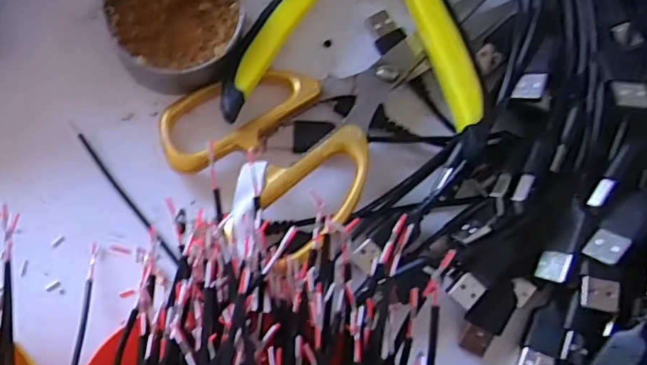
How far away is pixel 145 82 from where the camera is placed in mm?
248

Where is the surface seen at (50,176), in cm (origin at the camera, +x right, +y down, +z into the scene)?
(-13.0, -0.3, 22.9)

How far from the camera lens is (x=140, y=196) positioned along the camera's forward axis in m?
0.24

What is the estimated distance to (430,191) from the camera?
25.3 cm

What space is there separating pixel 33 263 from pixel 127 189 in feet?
0.18

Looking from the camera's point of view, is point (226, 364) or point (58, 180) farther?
point (58, 180)

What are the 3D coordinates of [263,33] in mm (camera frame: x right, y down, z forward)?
(-29, -70, 246)

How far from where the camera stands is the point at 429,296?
7.88 inches

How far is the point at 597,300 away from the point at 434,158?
8.6 cm

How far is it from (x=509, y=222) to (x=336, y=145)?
0.259 feet

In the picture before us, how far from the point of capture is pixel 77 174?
0.23 m

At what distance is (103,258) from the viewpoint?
0.750 feet

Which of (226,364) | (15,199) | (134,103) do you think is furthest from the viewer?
(134,103)

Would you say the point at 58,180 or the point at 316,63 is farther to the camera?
the point at 316,63

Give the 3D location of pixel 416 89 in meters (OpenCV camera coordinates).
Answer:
(0.043, -0.046, 0.274)

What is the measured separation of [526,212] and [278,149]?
0.11 metres

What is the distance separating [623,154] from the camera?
9.68 inches

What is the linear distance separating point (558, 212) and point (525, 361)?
0.07 metres

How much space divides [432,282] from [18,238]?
18.0 centimetres

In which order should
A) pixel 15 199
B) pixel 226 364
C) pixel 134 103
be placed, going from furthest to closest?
pixel 134 103 → pixel 15 199 → pixel 226 364

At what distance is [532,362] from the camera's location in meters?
0.25

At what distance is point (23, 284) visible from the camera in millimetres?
219

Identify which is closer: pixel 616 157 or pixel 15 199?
pixel 15 199
